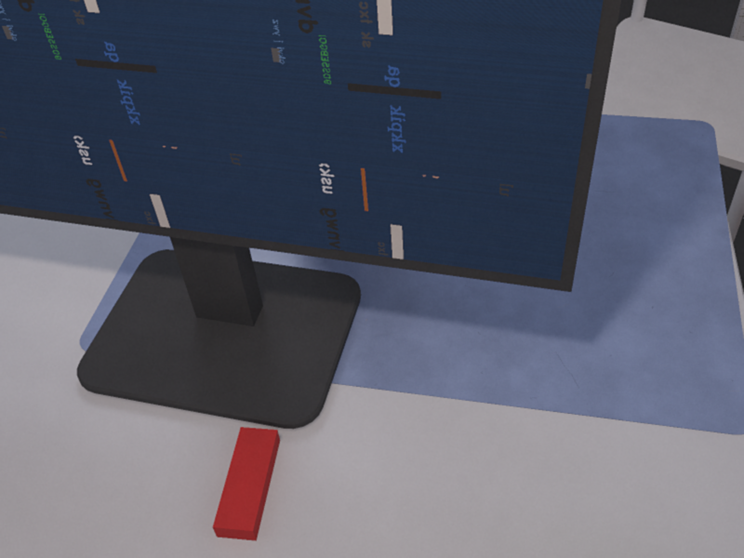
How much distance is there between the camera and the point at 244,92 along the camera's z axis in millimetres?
523

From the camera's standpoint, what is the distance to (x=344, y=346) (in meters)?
0.710

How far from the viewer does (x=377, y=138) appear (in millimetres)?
523

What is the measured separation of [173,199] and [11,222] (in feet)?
1.092

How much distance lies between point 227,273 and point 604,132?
1.516ft

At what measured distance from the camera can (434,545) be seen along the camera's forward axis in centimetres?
58.3

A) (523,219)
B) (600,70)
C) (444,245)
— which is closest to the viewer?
(600,70)

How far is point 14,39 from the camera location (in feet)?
1.766

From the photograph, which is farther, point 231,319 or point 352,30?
point 231,319

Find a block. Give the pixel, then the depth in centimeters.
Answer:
(246, 484), 60.8 centimeters

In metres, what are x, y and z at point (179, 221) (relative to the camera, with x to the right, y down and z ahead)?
(-0.148, -0.044, 0.629)

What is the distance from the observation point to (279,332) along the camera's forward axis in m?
0.715

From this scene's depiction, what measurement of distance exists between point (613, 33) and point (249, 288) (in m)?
0.379

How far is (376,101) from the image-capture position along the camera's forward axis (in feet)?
1.649

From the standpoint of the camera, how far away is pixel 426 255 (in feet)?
1.931

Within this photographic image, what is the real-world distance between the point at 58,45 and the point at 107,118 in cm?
5.8

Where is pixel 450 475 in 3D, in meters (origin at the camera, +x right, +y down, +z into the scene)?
(0.060, 0.149, 0.621)
